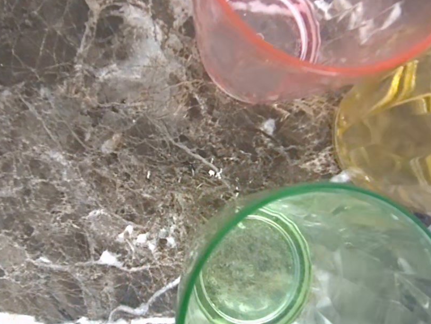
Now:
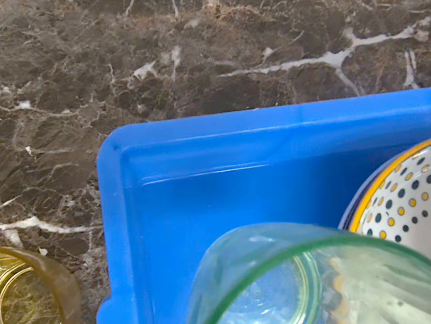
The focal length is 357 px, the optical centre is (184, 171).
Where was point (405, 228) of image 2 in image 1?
out of view
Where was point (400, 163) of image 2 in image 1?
out of view
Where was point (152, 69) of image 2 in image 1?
out of view
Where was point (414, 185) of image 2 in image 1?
out of view
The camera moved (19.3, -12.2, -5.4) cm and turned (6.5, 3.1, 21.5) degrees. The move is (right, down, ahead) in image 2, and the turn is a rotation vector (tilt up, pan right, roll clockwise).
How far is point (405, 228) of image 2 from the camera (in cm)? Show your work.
In image 1: out of view, so can't triangulate
Depth ~ 24.6 cm
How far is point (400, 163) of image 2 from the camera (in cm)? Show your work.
In image 1: out of view, so can't triangulate
Depth ~ 22.4 cm
